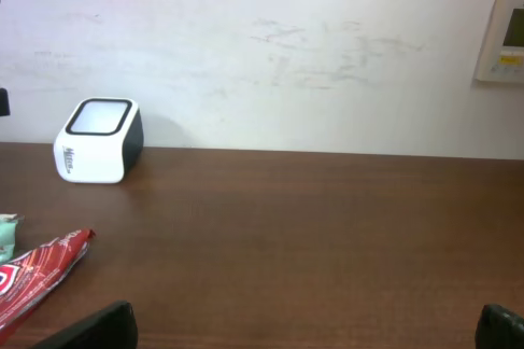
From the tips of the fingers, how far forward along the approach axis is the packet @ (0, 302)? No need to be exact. 5 inches
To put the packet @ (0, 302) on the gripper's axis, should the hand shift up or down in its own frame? down
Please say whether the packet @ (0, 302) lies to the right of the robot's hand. no
